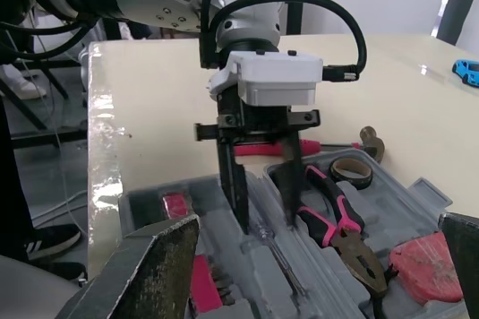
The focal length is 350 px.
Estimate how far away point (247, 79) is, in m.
0.190
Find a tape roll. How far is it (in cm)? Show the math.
Pixel: (349, 171)
Edges: (330, 163), (372, 179)
Apparent span = √((372 - 330)² + (179 - 163)²) = 45 px
Actual span ≈ 4.5 cm
Distance from the camera = focal length × actual span / apparent span = 350 × 4.5 / 45 = 35.0 cm
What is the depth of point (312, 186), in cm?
33.5
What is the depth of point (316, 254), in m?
0.261
